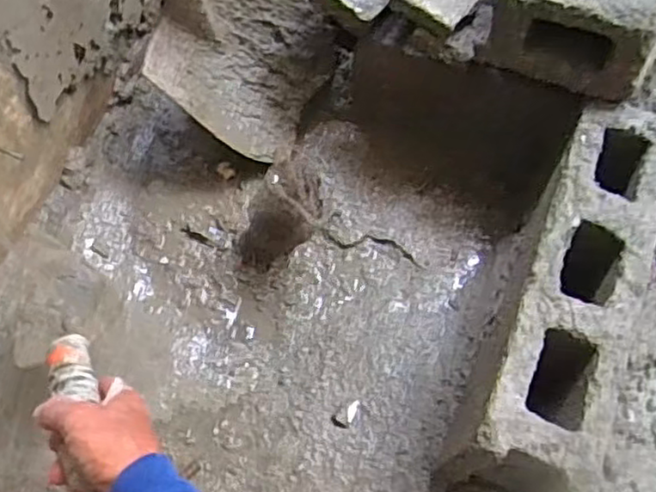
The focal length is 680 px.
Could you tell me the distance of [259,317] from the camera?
0.823 m

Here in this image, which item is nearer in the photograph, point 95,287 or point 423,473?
point 95,287

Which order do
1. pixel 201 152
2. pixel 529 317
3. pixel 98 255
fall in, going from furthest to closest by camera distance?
pixel 201 152, pixel 98 255, pixel 529 317

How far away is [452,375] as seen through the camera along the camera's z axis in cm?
76.1

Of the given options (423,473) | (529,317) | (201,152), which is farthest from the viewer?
(201,152)

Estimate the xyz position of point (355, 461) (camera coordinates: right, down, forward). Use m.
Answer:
(0.027, 0.226, 0.735)

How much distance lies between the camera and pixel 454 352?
78.3 centimetres

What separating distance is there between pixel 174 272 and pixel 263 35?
0.329 meters

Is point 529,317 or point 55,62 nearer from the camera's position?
point 529,317

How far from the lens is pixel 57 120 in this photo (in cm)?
80.1

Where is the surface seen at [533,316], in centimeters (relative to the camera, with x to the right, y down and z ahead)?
(17.6, 6.1, 62.4)

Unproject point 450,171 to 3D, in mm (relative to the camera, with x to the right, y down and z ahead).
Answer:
(156, -97, 904)

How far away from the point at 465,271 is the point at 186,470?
398 mm

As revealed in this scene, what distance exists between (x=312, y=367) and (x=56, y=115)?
1.417 ft

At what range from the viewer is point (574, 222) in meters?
0.670

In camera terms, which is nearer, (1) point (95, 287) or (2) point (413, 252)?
(1) point (95, 287)

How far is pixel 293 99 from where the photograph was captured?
910mm

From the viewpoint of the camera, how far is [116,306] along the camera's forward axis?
0.633m

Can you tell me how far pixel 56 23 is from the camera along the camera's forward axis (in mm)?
722

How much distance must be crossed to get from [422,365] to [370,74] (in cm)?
37.7

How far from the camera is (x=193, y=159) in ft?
2.977

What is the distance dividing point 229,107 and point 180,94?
0.255 feet

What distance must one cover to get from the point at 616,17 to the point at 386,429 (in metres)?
0.468
